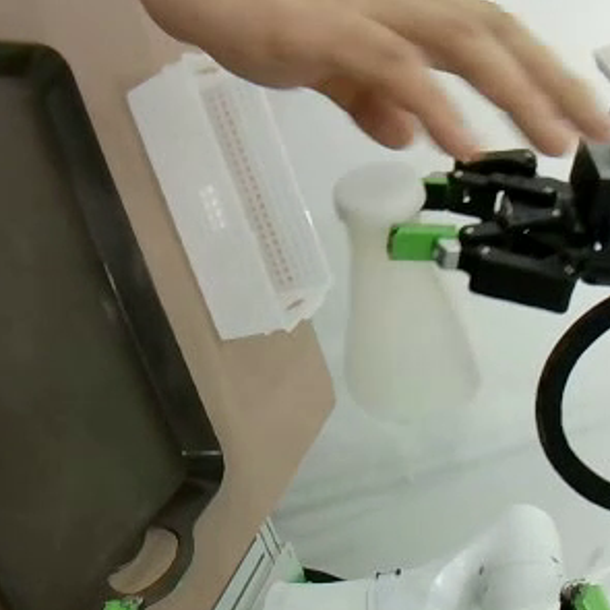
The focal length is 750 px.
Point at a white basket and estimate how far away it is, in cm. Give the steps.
Location: (209, 133)
Endpoints: (181, 58), (283, 330)
Span in the image = sqrt((283 - 181)^2 + (330 - 58)^2) = 290 px
Real span ≈ 27.7 cm
Distance from the camera = focal length * real span / span in the image = 750 * 27.7 / 290 = 71.6 cm
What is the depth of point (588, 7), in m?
1.332
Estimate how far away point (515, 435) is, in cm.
193.4
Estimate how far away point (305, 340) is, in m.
0.987
